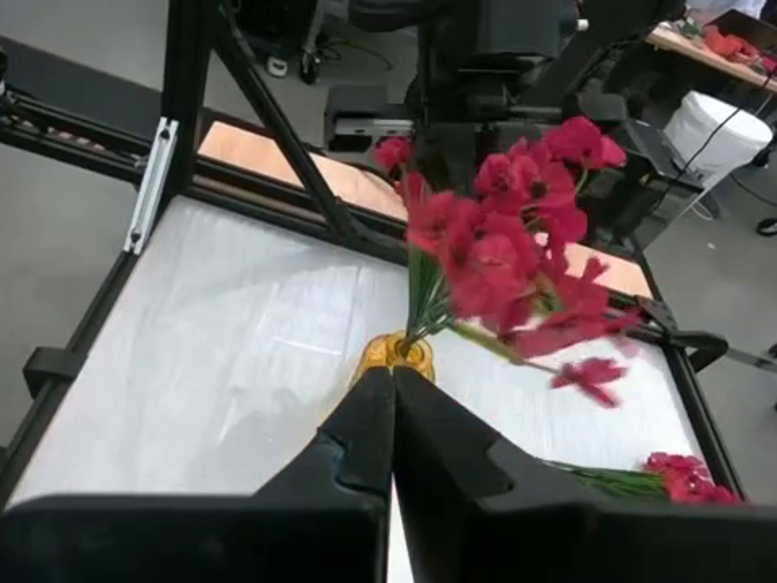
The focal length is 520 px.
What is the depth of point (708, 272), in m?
2.72
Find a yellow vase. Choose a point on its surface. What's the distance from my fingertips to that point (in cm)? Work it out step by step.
Where the fingertips would meet: at (394, 383), depth ~ 10.9 cm
Yellow vase: at (379, 355), depth ~ 48.0 cm
Forward = object depth - fingertip depth = 48.0 - 10.9 = 37.1 cm
Right of the fingertips ~ 2.2 cm
Down from the fingertips ~ 3.8 cm
Straight-line distance = sqrt(forward**2 + right**2 + down**2) = sqrt(37.1**2 + 2.2**2 + 3.8**2) = 37.4 cm
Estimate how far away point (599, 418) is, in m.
0.63
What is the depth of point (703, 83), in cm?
286.6
